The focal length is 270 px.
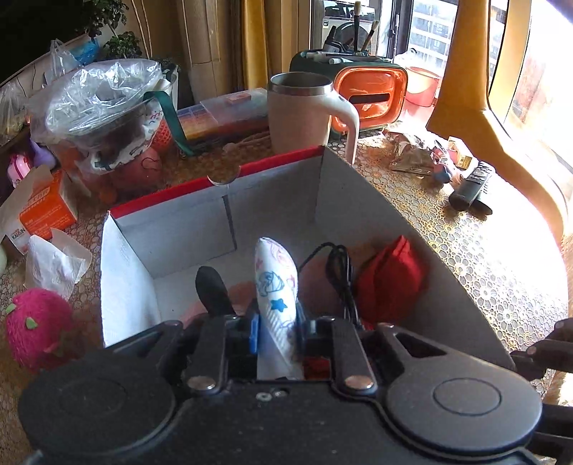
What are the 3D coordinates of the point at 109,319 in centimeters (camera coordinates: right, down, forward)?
(-10.9, 4.8, 13.9)

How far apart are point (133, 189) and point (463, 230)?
48.9 cm

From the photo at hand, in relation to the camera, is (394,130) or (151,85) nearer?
(151,85)

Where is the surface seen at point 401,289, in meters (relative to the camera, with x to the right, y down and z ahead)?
(0.077, 0.030, 0.158)

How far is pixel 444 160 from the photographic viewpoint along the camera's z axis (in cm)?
38.7

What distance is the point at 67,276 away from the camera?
0.266 metres

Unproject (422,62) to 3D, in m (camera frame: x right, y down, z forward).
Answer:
(1.404, -1.803, 1.913)

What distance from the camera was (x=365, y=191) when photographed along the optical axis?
21.0 centimetres

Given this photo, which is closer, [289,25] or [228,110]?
[228,110]

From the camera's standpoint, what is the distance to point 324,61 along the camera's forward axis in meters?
0.361

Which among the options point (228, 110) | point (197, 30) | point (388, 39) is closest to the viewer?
point (228, 110)

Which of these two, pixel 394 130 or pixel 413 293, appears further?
pixel 394 130

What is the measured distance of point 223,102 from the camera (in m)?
0.462

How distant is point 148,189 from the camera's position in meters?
0.363

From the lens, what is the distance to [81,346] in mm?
218

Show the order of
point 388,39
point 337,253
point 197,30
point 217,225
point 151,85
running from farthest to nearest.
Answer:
point 388,39
point 197,30
point 151,85
point 217,225
point 337,253

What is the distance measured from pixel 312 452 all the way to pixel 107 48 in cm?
185.5

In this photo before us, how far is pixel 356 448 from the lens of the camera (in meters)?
0.039

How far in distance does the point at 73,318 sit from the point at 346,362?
1.064 ft

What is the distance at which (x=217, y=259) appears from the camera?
28.8 centimetres

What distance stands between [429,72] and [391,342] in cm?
280.0

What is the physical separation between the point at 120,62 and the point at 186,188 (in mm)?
266

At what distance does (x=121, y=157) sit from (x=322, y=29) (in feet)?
5.207
